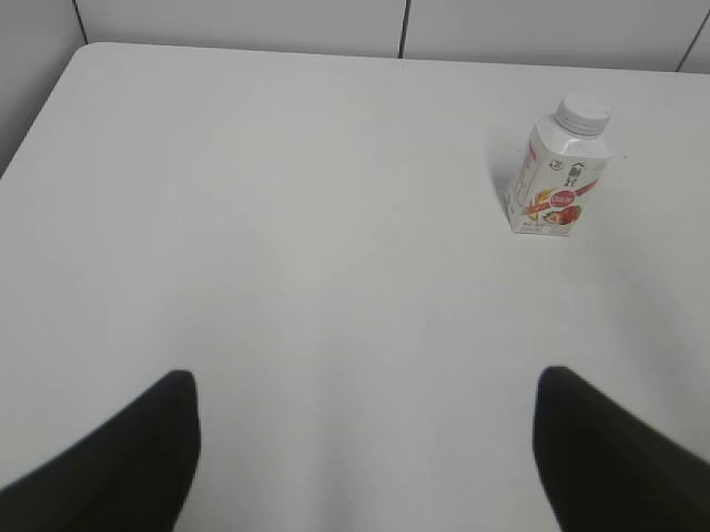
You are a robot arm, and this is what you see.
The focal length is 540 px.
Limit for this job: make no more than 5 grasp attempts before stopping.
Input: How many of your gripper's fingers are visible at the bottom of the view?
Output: two
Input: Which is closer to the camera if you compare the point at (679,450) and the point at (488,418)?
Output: the point at (679,450)
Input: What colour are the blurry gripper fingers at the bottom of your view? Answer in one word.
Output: black
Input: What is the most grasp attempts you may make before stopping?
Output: 5 attempts
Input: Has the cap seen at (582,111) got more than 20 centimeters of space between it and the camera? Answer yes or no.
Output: yes
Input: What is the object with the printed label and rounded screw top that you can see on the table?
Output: a small drink bottle
